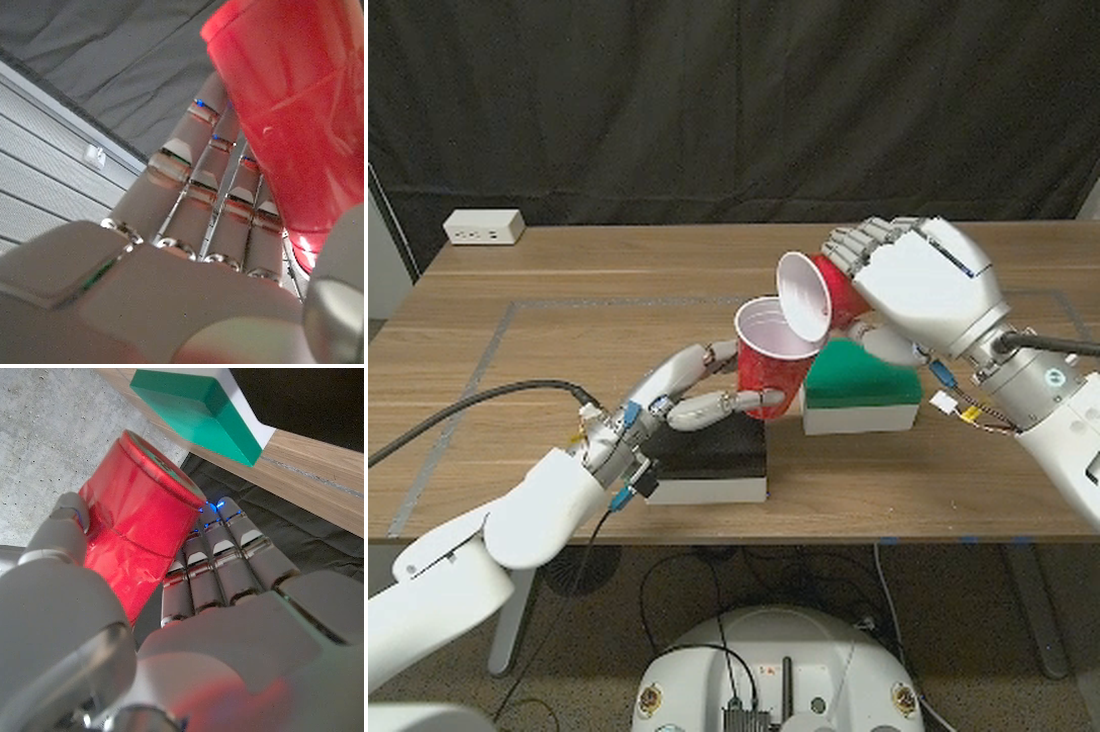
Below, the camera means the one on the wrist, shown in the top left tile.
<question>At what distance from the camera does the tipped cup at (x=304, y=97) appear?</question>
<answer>The camera is 9.0 cm from the tipped cup at (x=304, y=97).</answer>
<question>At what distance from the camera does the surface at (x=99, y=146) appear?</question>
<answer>The camera is 201.6 cm from the surface at (x=99, y=146).</answer>
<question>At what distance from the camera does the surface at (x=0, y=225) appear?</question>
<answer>The camera is 129.7 cm from the surface at (x=0, y=225).</answer>
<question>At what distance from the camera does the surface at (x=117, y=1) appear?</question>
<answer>The camera is 67.8 cm from the surface at (x=117, y=1).</answer>
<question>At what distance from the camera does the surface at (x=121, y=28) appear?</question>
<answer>The camera is 71.6 cm from the surface at (x=121, y=28).</answer>
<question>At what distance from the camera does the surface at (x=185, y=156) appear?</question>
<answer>The camera is 11.5 cm from the surface at (x=185, y=156).</answer>
